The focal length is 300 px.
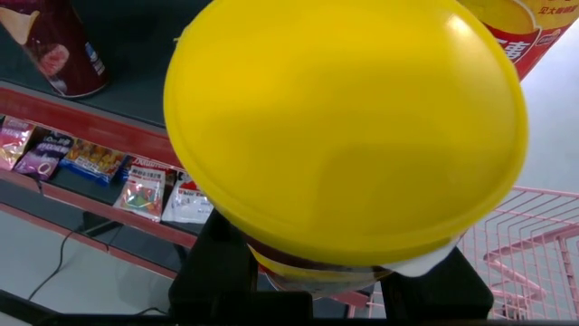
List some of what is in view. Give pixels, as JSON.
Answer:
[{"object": "pink cart", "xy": [535, 244]}]

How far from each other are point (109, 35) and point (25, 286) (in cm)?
119.6

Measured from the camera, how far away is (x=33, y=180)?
2.524 feet

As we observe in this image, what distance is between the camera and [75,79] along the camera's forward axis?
0.326m

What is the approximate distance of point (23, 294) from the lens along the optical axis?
1117mm

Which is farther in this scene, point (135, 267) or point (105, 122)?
point (135, 267)

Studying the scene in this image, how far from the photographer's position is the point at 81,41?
0.312m

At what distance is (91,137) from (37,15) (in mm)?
137

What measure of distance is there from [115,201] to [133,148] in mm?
464

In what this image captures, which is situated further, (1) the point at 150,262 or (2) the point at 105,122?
(1) the point at 150,262

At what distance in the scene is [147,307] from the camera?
108.3 cm

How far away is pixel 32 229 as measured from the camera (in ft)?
4.011

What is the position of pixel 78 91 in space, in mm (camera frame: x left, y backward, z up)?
(235, -338, 84)

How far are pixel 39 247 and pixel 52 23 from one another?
1.269 metres

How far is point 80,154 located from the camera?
769 millimetres

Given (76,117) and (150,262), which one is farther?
(150,262)

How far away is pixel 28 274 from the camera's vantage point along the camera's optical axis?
3.760 feet

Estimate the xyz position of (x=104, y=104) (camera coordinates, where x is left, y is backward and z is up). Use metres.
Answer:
(0.210, -0.344, 0.071)
